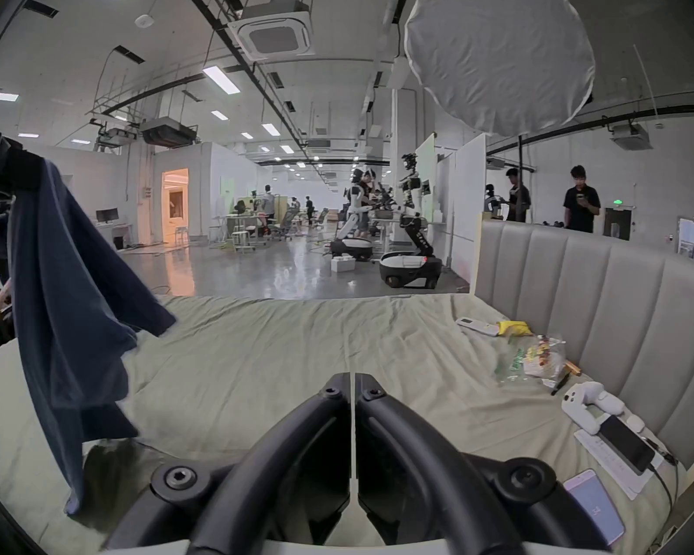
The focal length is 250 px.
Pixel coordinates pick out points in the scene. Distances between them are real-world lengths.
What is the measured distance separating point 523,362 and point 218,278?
362.4 centimetres

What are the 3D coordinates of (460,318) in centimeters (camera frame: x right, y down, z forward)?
(39.8, 14.7, 80.7)

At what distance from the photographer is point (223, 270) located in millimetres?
3675

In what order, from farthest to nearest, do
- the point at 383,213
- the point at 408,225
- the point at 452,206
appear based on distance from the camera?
the point at 383,213 > the point at 452,206 > the point at 408,225

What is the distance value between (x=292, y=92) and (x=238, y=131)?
2095 mm

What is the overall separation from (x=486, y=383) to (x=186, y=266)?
4.732 meters

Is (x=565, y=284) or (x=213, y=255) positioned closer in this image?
(x=565, y=284)

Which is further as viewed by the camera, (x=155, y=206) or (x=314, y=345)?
(x=155, y=206)

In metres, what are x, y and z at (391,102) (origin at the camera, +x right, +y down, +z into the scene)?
(1.188, -4.780, 5.583)

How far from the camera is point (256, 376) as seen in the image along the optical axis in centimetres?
52.3

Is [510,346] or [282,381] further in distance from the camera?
[510,346]

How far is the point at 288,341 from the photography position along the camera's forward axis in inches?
27.21

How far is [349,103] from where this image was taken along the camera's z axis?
245.14 inches

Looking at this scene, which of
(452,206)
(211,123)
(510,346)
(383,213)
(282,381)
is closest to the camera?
(282,381)

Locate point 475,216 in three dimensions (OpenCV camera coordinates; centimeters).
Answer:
(145.4, -69.3, 251.0)

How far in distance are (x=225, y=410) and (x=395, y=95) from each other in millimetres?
6854

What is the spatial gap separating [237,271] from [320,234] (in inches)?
131.58

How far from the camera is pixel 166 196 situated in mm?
5964

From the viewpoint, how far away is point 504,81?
67.4cm

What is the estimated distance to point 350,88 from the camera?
5655 mm

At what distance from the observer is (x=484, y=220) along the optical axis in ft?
3.152

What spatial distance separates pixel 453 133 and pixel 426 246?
5210 mm

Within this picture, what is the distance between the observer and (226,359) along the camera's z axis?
0.575 metres
